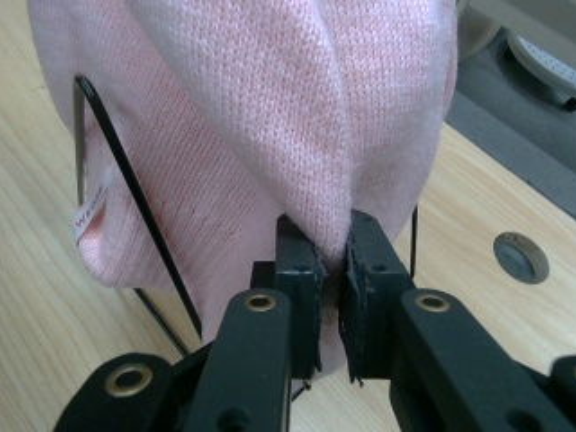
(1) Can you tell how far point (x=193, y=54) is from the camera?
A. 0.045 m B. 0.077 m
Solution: B
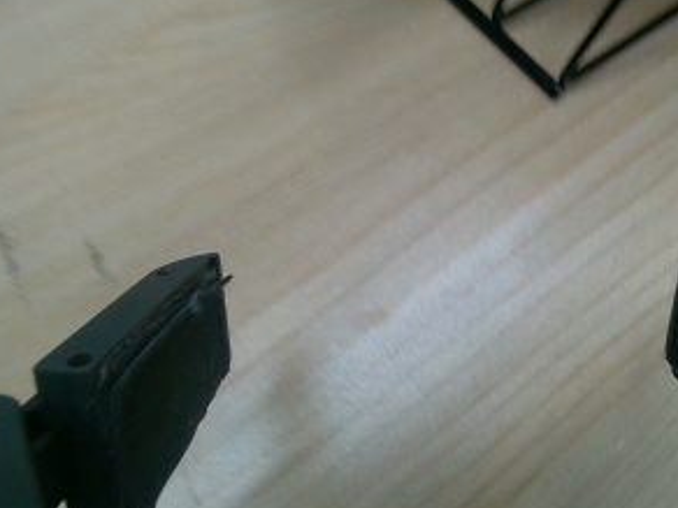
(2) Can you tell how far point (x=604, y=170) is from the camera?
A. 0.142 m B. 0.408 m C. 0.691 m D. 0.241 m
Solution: A
